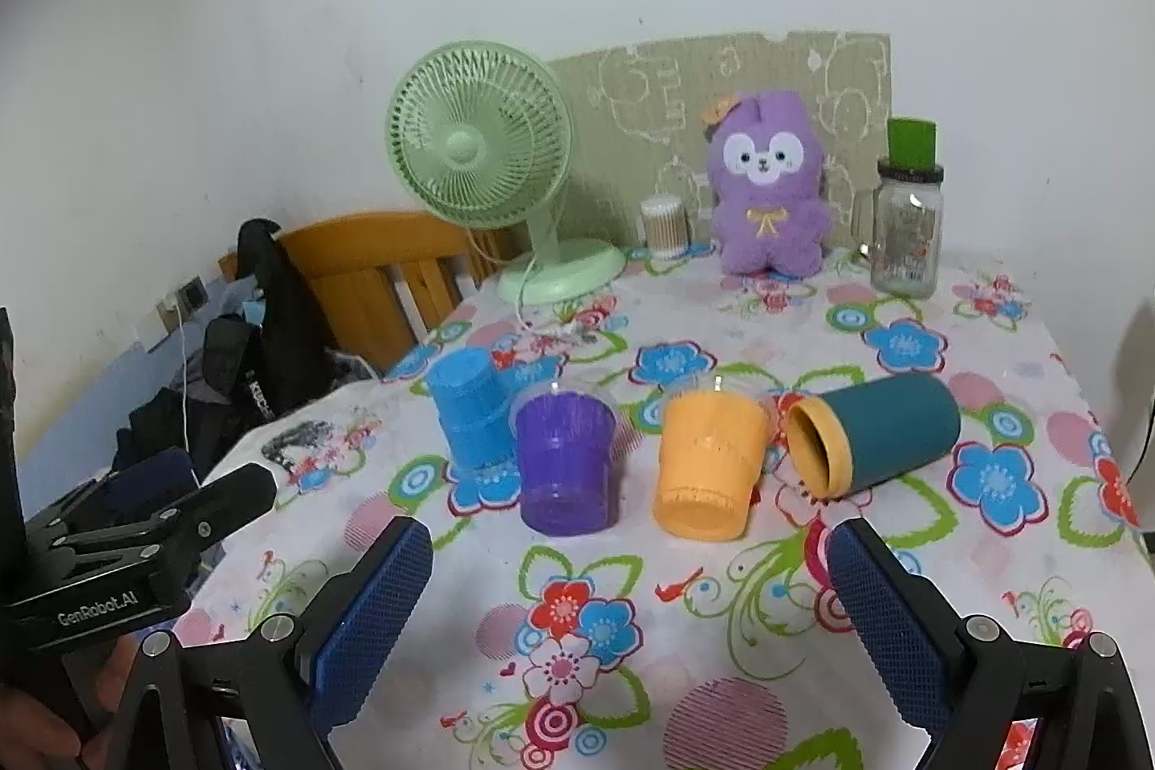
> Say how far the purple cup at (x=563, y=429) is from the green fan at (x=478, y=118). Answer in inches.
around 13.2 inches
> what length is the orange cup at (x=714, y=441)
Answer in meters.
around 0.090 meters
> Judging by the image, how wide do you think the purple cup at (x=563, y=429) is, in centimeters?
around 5.7 centimeters
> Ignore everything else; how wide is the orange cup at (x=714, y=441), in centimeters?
around 5.9 centimeters
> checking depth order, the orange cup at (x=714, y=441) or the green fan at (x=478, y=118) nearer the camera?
the orange cup
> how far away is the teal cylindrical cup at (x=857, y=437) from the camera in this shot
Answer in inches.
around 10.2 inches
